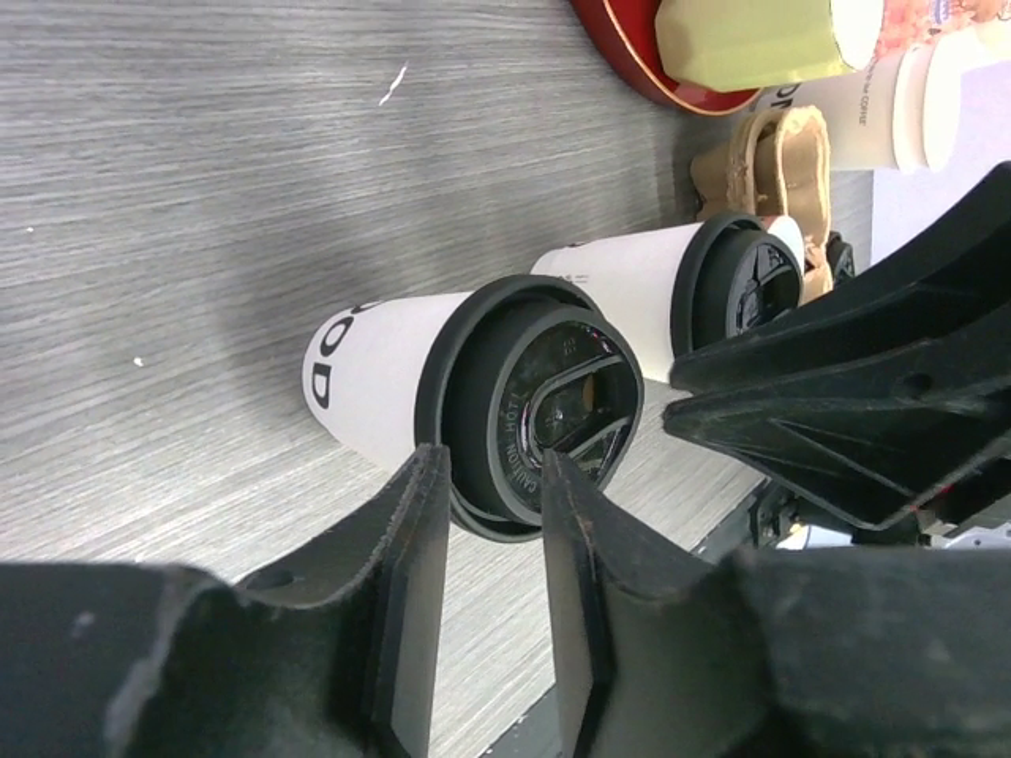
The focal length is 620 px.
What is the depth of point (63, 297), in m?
0.201
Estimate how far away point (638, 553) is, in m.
0.081
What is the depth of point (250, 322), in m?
0.245
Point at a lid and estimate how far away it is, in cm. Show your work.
Location: (545, 378)
Opposite edges: (509, 522), (571, 306)
Apparent span = sqrt((571 - 509)^2 + (522 - 306)^2) = 225 px
Physical span ≈ 6.9 cm
Distance = focal length * physical span / apparent span = 620 * 6.9 / 225 = 19.0 cm
